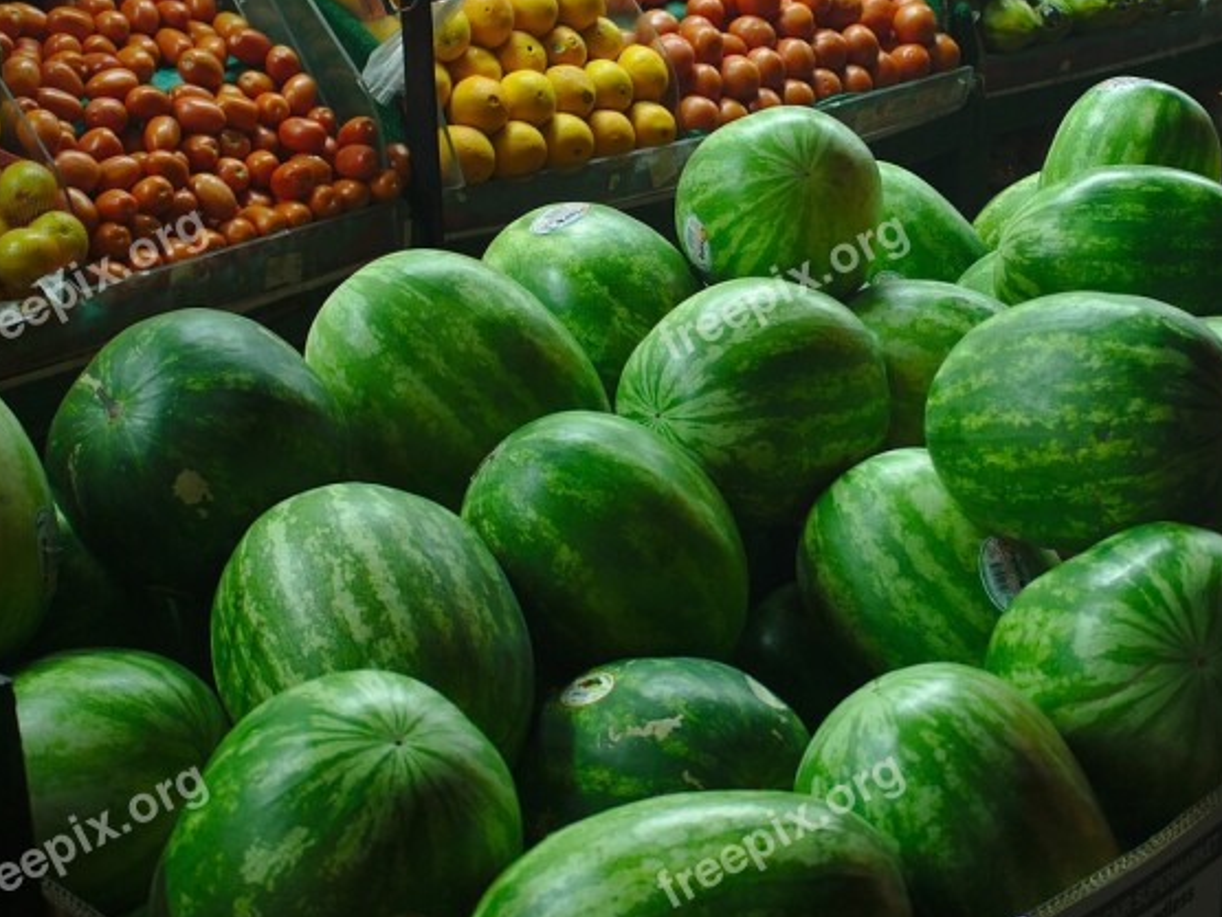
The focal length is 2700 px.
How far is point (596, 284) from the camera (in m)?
2.62
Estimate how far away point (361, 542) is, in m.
2.09
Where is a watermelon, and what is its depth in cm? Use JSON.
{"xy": [372, 605], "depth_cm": 205.4}
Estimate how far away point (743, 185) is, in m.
2.66
